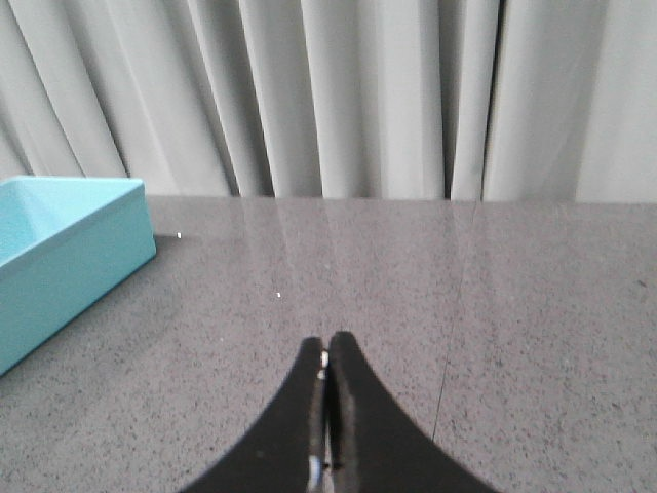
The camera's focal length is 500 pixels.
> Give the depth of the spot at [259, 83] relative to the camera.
Around 73.8 centimeters.
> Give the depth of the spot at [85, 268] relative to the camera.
Around 56.4 centimeters.
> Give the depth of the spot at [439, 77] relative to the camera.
Around 66.3 centimeters.
